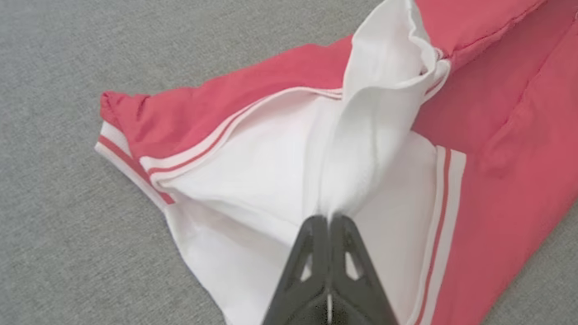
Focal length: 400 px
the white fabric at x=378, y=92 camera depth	5.0 inches.
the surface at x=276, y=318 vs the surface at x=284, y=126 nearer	The surface at x=276, y=318.
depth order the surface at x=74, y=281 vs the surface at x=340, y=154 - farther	The surface at x=74, y=281.
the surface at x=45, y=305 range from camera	6.9 inches.
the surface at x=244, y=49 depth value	10.2 inches.
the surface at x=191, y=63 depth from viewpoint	9.8 inches.
